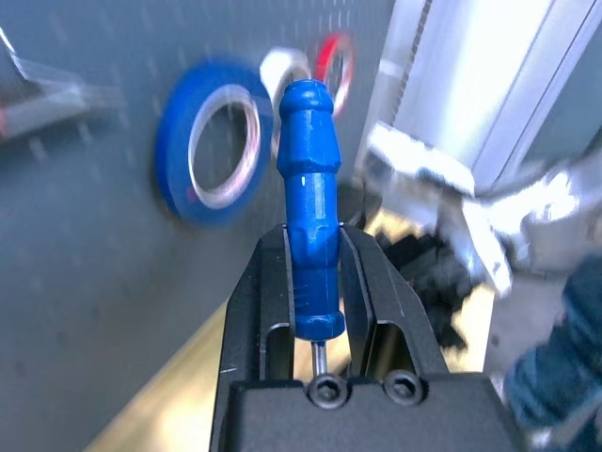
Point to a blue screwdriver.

<312, 207>

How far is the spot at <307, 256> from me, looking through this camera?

12.7 centimetres.

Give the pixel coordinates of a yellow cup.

No yellow cup visible.

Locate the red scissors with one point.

No red scissors in view.

